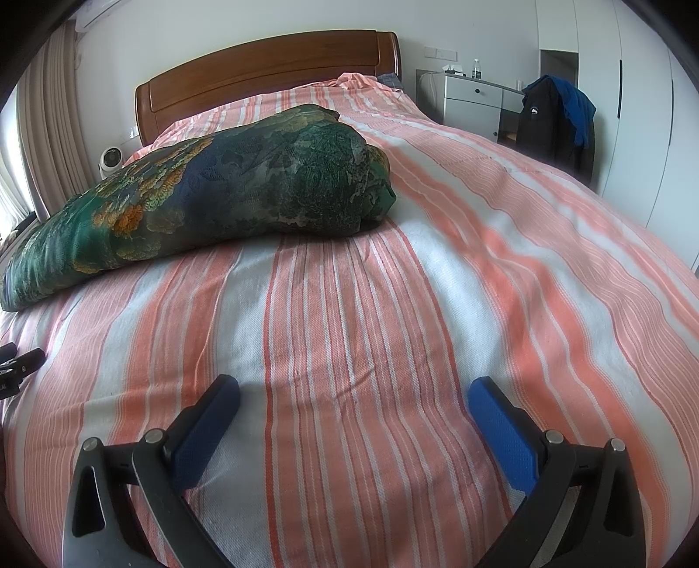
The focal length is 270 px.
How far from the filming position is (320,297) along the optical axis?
0.134m

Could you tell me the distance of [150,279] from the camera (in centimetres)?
14.7

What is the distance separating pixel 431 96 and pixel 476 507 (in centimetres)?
183.3

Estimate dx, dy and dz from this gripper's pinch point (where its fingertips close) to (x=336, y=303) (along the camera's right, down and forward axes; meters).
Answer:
(-0.009, -0.034, 0.002)

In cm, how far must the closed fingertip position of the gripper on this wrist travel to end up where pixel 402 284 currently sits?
5.2

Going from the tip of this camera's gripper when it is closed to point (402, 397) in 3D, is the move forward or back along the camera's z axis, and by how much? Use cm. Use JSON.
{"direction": "back", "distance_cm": 2.9}

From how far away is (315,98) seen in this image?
103.1cm

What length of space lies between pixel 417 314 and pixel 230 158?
5.77 inches

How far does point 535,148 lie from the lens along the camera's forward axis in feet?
3.184

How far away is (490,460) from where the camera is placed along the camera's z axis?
0.078 meters

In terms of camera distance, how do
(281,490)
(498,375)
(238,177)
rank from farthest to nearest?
(238,177), (498,375), (281,490)

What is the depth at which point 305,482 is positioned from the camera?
0.254 feet

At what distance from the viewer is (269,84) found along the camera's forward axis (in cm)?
111.0

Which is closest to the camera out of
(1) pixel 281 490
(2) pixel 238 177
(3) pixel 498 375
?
(1) pixel 281 490

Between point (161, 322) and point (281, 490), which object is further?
point (161, 322)

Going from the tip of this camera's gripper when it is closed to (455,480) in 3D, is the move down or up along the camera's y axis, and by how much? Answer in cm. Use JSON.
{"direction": "down", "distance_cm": 2.9}

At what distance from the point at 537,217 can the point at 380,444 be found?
222 mm

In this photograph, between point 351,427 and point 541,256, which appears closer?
point 351,427

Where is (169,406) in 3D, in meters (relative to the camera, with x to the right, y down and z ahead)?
(-0.082, 0.048, 0.093)

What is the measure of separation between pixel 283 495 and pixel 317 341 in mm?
67

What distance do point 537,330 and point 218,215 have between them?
192mm

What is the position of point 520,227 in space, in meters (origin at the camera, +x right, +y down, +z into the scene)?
(0.133, -0.056, 0.176)

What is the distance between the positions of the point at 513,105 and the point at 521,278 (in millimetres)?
1787

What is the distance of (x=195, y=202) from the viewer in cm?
13.9

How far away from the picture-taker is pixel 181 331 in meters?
0.117

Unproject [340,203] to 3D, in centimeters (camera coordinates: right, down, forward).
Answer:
(-0.7, -5.7, 15.3)

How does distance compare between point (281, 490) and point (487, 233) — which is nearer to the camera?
point (281, 490)
